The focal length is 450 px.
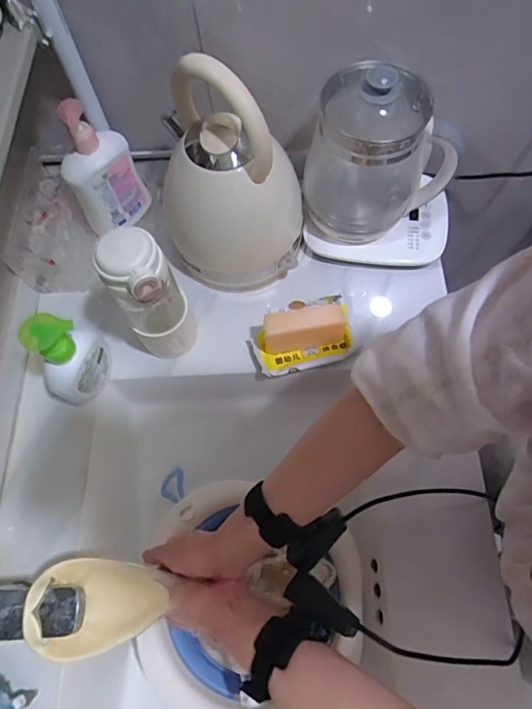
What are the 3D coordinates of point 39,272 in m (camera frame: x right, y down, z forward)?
(-0.327, -0.119, 0.656)

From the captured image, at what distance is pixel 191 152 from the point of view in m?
0.560

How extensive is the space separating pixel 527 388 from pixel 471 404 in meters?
0.039

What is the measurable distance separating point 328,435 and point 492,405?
0.504 ft

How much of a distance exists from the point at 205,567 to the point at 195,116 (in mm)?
514

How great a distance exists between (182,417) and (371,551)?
31.1cm

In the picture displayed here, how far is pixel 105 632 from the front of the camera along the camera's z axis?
43.6cm

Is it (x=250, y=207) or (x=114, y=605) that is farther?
(x=250, y=207)

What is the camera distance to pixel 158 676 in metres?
0.533

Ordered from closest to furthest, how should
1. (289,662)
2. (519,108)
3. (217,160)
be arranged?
(289,662), (217,160), (519,108)

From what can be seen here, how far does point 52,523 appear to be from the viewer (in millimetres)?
573

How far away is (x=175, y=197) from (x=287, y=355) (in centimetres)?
25.1

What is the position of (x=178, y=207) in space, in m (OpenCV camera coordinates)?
(-0.111, -0.187, 0.577)

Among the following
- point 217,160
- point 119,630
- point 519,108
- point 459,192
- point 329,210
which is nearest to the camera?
point 119,630

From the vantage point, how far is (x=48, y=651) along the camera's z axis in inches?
16.15

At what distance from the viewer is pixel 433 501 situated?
54.7 cm

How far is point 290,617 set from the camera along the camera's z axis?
42.7 centimetres

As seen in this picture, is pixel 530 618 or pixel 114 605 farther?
pixel 114 605

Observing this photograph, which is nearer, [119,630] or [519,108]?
[119,630]

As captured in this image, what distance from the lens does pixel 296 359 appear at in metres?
0.622

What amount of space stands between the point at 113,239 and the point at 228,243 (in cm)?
17.8

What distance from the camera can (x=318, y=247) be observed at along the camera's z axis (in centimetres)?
66.3

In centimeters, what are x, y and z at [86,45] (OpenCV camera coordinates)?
(-24.0, -41.4, 60.8)
